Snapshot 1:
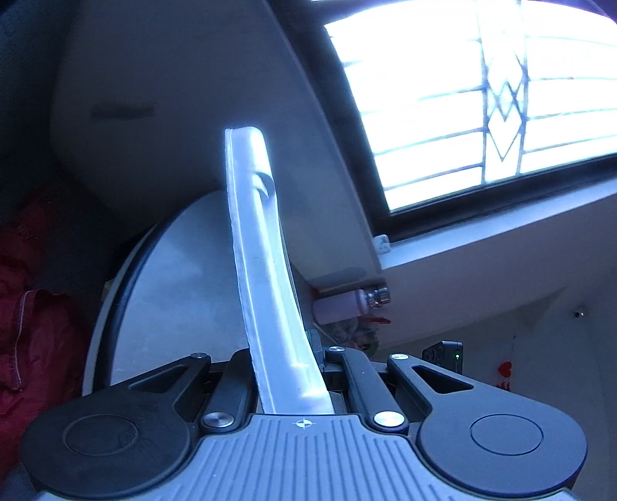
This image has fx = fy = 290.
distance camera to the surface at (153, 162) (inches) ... 19
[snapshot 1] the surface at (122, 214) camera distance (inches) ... 23
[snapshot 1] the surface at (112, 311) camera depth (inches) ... 11
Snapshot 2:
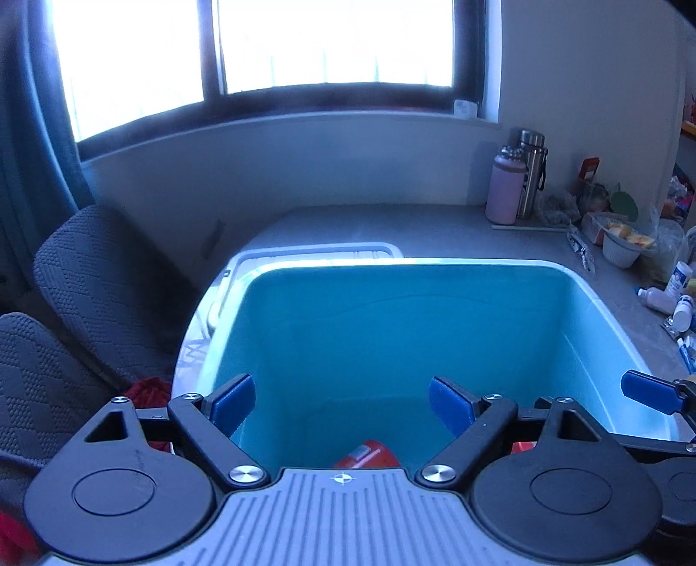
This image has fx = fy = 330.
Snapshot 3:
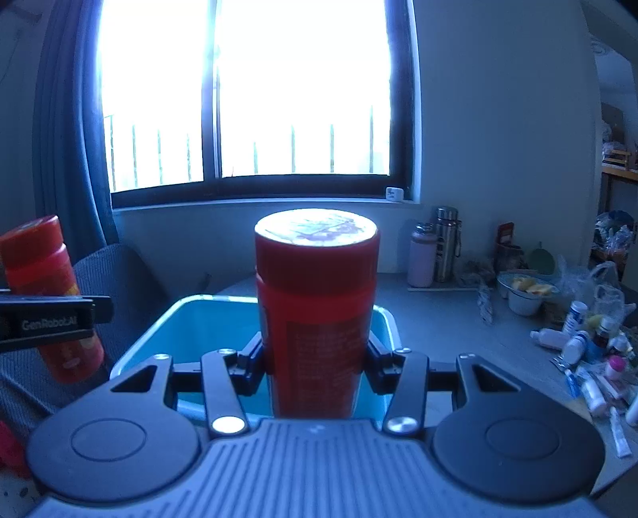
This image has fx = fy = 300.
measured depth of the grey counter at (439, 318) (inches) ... 27
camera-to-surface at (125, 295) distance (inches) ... 34
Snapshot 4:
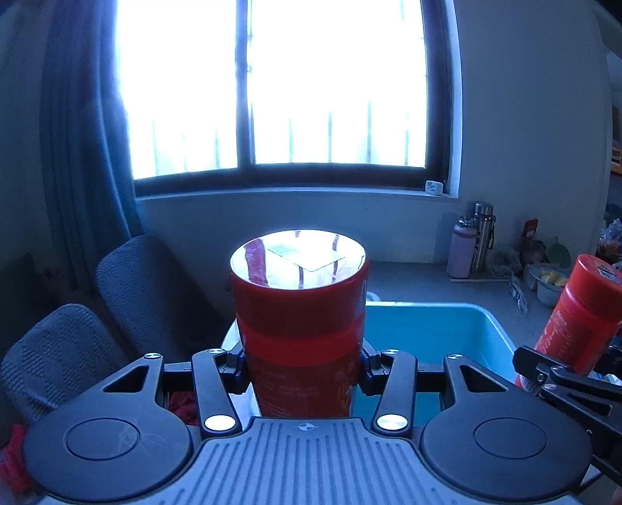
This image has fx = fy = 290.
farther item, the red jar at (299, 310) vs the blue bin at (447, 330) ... blue bin
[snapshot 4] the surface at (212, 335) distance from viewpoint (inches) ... 41
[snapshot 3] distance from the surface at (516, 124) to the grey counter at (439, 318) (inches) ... 28
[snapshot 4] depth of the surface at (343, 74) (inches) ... 34
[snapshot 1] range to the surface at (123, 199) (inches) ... 21
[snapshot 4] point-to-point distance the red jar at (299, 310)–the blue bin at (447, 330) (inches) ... 15
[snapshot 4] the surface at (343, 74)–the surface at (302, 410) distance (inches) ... 42
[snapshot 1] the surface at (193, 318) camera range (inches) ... 14
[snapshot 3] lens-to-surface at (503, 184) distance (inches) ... 32
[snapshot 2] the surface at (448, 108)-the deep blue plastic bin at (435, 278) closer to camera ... deep blue plastic bin at (435, 278)
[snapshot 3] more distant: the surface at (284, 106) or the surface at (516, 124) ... surface at (284, 106)
